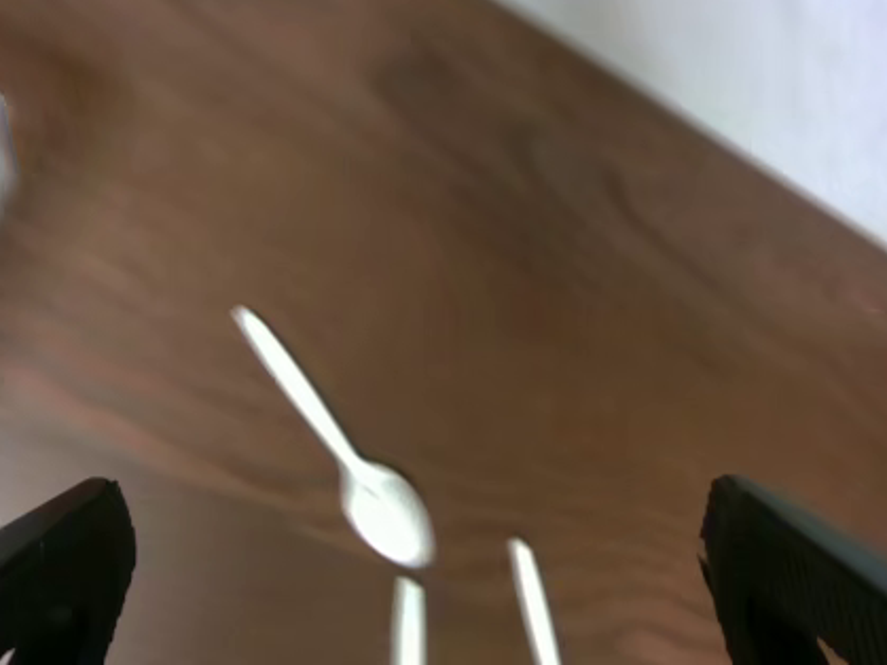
Tell the distance of the fingers tips to the spoon at (384, 509). Give it in cm. Leave out the unit.
Answer:
30.4
